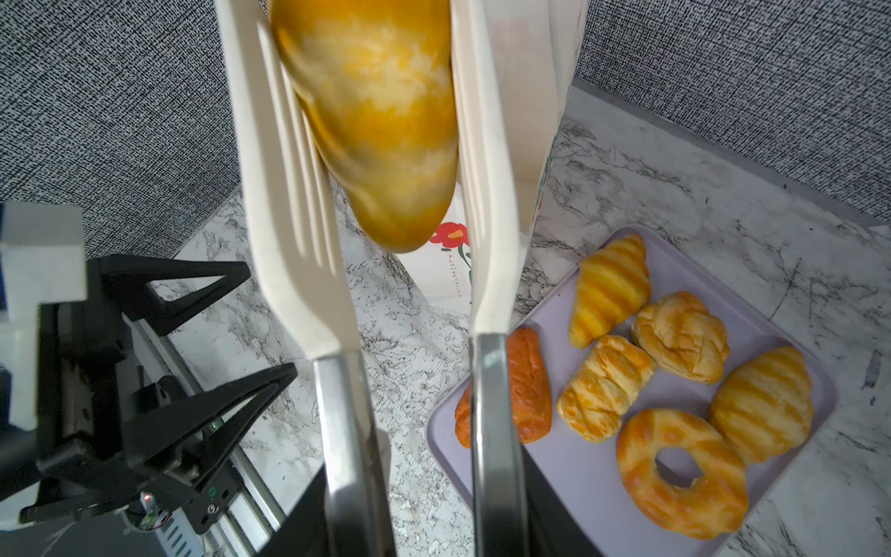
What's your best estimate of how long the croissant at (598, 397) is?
107 mm
